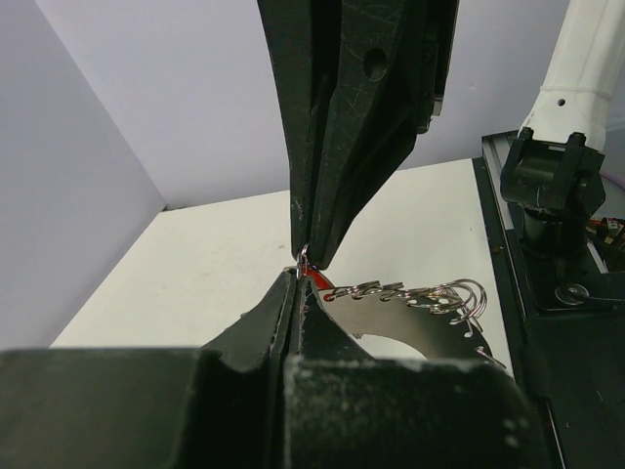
closer one? the point at (294, 159) / the point at (497, 454)
Pretty sure it's the point at (497, 454).
How far is the point at (563, 114) from me, looking through this camera? (in mm)
Close to 358 millimetres.
Camera distance of the point at (369, 93)? (in mm)
That's 128 millimetres.
Please tell me the depth of the point at (568, 137) as seen from the camera. (in mm)
Its depth is about 355 millimetres.
Find the distance between the point at (154, 97) and the camera. (in mm)
The depth is 785 millimetres.
depth from camera for the point at (264, 107)
(in mm)
Estimated at 750 millimetres.
Distance between the point at (563, 114) and the point at (369, 93) please
(in mm)
My estimate is 325 millimetres.
